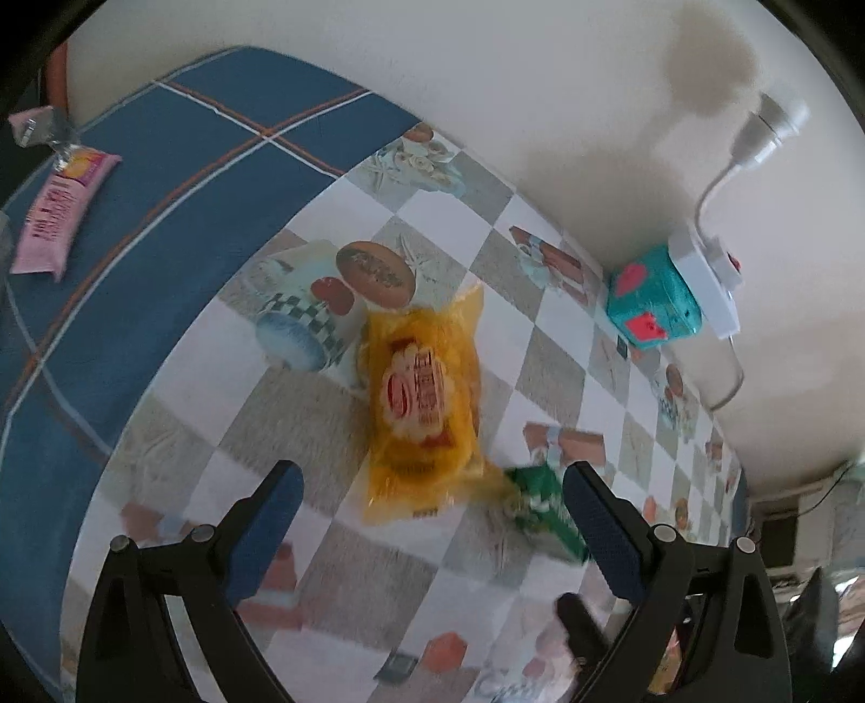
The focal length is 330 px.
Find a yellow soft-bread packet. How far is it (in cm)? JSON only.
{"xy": [427, 464], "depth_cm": 13.6}
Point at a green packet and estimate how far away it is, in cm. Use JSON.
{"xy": [541, 516], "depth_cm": 15.7}
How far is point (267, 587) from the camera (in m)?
0.12
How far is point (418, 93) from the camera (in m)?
0.24
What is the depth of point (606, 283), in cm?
32.5
